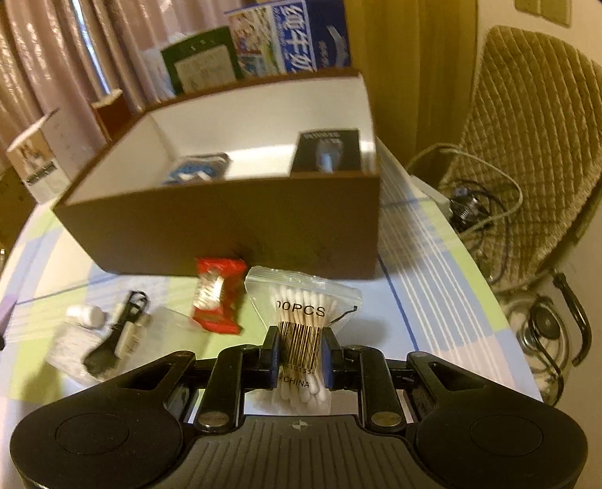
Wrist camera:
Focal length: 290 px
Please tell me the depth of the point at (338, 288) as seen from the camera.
about 15.7 cm

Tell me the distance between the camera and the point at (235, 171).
about 41.0 cm

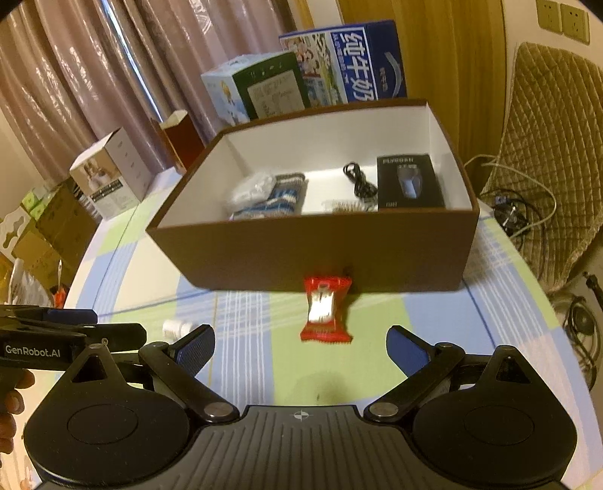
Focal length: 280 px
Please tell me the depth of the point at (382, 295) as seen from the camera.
about 29.5 cm

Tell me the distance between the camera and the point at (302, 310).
about 31.1 cm

